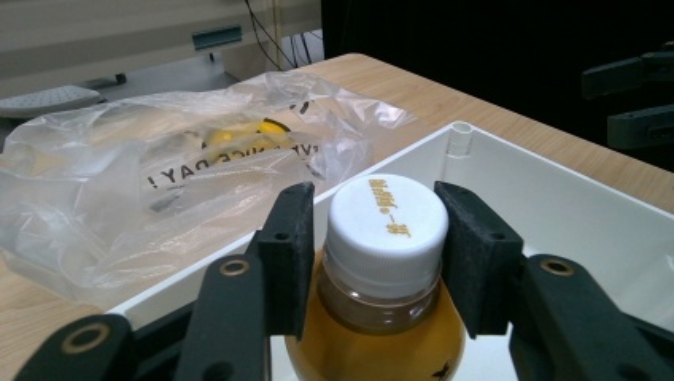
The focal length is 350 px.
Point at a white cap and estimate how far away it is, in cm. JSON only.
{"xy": [387, 272], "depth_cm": 7.3}
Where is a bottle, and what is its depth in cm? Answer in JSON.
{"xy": [385, 334], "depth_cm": 8.0}
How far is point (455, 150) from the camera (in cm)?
29.7
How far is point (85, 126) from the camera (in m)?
0.285
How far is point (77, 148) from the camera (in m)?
0.263
